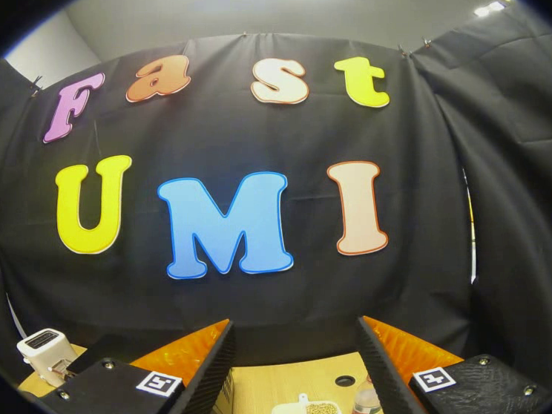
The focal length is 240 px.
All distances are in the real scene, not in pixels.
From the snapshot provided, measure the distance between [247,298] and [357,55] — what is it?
1054 mm

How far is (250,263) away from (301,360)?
36.5cm

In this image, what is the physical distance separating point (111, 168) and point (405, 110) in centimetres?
98.0

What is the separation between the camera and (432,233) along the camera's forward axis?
2.081 feet

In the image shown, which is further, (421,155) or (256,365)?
(421,155)

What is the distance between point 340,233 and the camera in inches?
24.52

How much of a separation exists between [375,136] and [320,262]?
0.473 meters

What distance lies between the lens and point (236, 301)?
0.562 m

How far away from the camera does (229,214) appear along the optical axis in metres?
0.593

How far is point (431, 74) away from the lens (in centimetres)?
65.3

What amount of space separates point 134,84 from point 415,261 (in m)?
1.150

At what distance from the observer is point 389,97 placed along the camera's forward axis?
71.0 cm

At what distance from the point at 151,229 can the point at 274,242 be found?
327mm

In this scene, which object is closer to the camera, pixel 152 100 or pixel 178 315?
pixel 178 315

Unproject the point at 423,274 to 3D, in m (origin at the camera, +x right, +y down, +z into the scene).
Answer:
(0.469, 0.239, 0.626)

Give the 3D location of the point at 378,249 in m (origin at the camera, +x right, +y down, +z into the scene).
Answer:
(0.294, 0.136, 0.627)

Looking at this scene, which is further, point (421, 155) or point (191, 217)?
point (421, 155)

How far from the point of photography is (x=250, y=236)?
591mm

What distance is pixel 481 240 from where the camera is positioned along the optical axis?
0.551 m

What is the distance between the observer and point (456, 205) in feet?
2.033

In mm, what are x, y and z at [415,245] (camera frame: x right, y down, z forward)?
(435, 133, 646)
